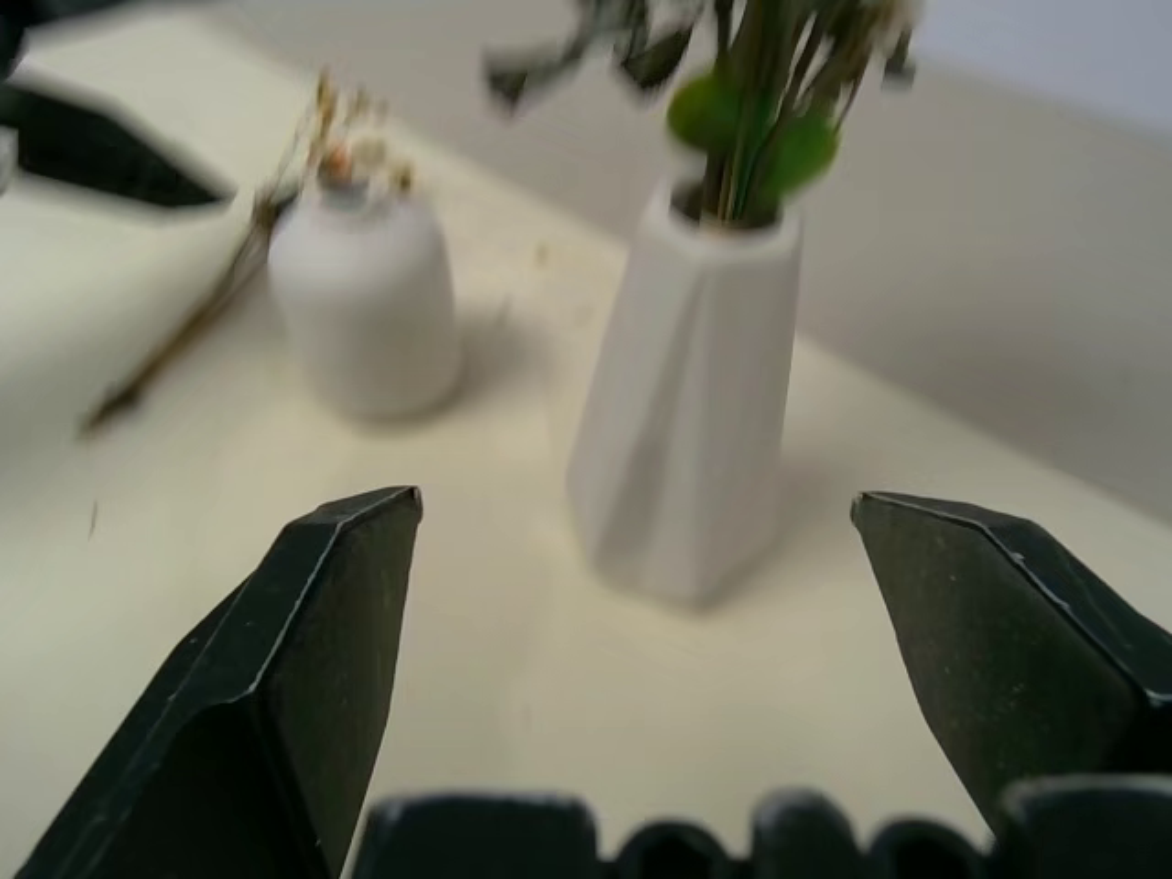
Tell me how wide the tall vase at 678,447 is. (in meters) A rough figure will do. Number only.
0.06

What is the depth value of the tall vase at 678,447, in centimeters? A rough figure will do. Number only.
22

